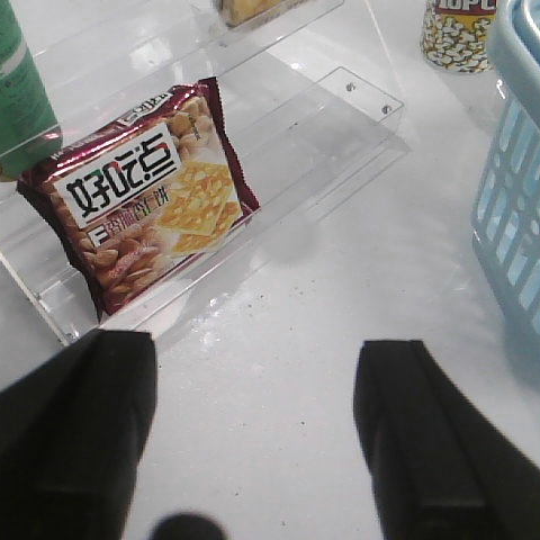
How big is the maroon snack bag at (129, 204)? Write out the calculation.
True size: about 13.5 cm
Endpoints: (63, 245), (228, 143)
Size in pixels = sqrt((228 - 63)^2 + (245 - 143)^2) = 194 px
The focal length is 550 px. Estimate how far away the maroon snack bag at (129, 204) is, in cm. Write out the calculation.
Depth = focal length * true size / size in pixels = 550 * 13.5 / 194 = 38.3 cm
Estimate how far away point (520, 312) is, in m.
0.38
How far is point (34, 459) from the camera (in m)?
0.08
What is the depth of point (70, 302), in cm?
41.8
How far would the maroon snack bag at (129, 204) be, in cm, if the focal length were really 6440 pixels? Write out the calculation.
Depth = focal length * true size / size in pixels = 6440 * 13.5 / 194 = 448.1 cm
